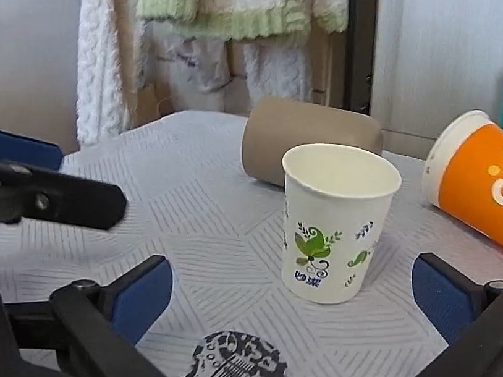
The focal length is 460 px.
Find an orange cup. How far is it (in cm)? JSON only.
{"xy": [482, 177], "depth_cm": 31.9}
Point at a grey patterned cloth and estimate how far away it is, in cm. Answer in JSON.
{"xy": [231, 328], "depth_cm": 24.6}
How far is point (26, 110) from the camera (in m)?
1.382
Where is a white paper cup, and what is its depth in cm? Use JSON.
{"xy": [327, 206], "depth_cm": 23.5}
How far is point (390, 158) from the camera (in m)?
0.477
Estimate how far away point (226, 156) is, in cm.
46.9
